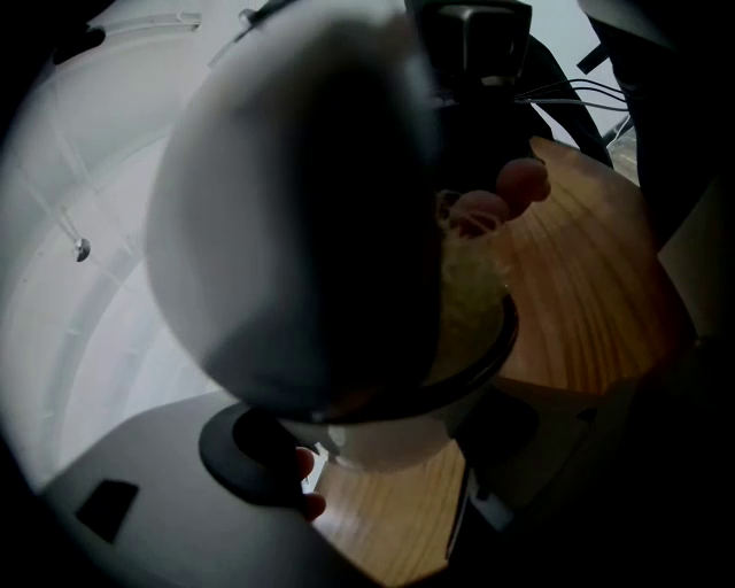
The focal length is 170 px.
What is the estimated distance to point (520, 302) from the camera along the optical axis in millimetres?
180
